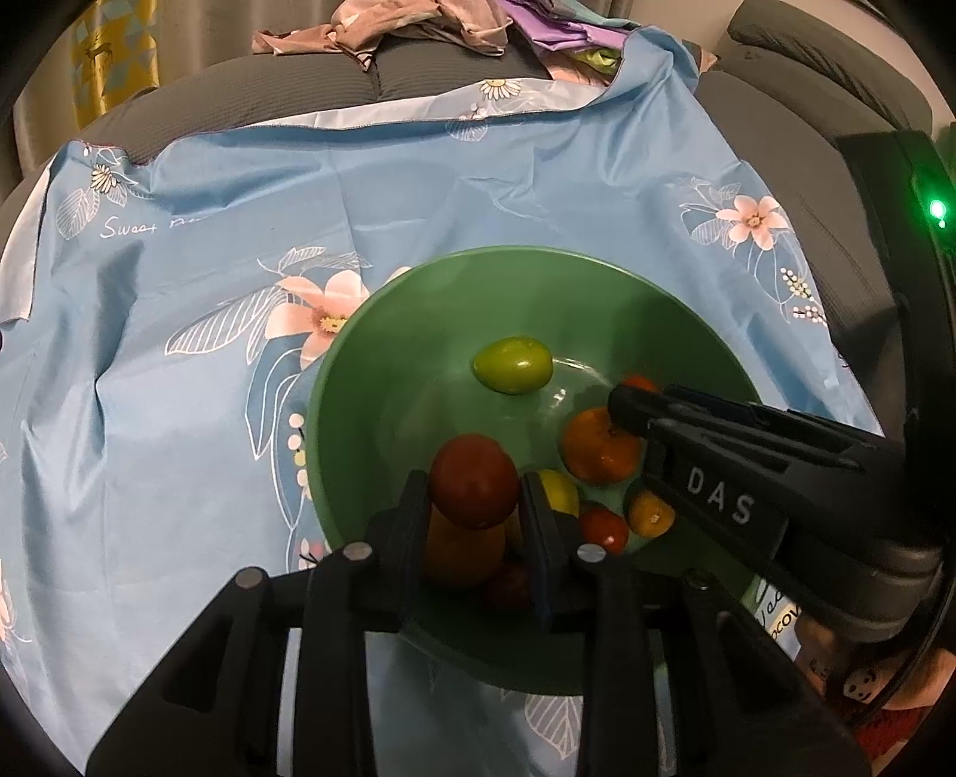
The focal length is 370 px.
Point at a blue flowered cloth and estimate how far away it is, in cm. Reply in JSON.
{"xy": [177, 297], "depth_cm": 23.7}
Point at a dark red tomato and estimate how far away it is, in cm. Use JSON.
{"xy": [472, 479], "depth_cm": 10.8}
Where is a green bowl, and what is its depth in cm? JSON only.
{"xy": [396, 387], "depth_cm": 19.1}
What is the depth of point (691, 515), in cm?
6.6
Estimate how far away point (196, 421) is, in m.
0.18
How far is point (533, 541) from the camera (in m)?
0.09
